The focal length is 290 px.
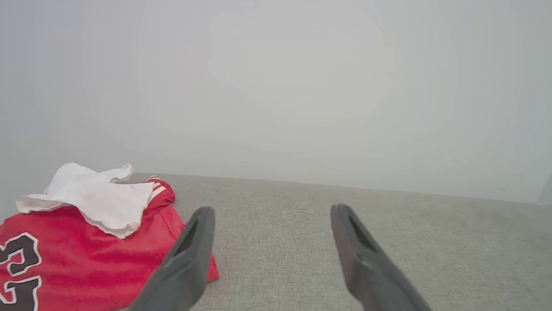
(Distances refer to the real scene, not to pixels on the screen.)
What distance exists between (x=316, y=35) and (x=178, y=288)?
22.27 inches

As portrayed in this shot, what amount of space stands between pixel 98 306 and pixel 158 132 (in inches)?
16.76

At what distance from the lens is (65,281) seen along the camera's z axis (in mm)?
240

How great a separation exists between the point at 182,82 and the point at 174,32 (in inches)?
3.55

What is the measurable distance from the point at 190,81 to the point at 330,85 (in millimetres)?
281

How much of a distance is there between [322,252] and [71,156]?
597 millimetres

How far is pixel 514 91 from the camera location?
64.6 cm

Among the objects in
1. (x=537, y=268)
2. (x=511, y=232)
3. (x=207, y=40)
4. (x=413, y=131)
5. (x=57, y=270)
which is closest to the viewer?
(x=57, y=270)

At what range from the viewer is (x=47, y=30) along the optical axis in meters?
0.524

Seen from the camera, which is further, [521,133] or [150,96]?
[521,133]

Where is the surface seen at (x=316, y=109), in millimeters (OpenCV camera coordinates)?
(85, -97, 617)

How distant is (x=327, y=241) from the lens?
0.322 metres

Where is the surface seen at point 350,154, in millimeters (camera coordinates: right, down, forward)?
(169, -1, 662)

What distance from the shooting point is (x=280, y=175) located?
0.663m

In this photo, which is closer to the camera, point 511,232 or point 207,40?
point 511,232

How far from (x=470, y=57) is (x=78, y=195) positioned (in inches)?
28.77

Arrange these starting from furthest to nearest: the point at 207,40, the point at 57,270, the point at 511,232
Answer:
the point at 207,40, the point at 511,232, the point at 57,270

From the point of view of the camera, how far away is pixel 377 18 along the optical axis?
1.847 ft

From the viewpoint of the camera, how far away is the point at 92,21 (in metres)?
0.522

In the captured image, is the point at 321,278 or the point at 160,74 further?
the point at 160,74

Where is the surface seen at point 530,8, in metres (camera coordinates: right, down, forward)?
(0.521, -0.301, 0.582)

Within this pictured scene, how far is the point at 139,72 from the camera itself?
1.844ft

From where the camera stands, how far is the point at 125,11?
0.519m
